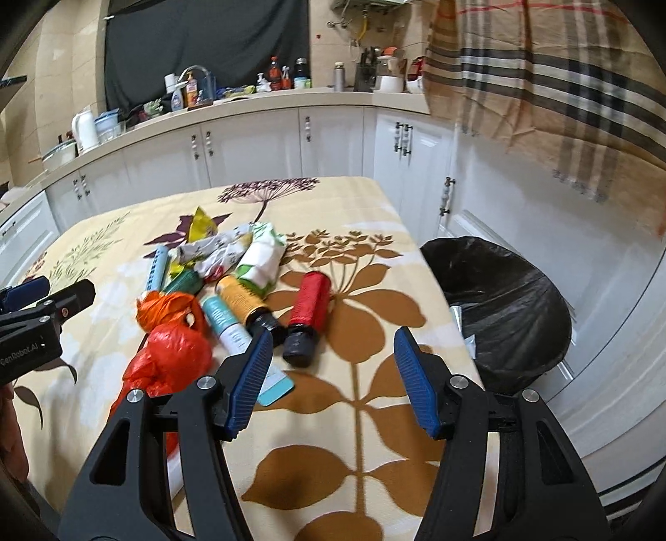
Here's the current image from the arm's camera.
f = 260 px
Estimate how far from the lens the surface at [267, 434] is. about 11.7 centimeters
How far off is the surface at [550, 270] from whoever took this picture? about 35.7 centimeters
What is the distance between the camera and the surface at [401, 147]? about 85.4 centimeters
Range to the surface at [468, 121]? about 43.3 centimeters
Measure the surface at [377, 71] to the surface at [550, 270], straight line. about 128.8 centimeters
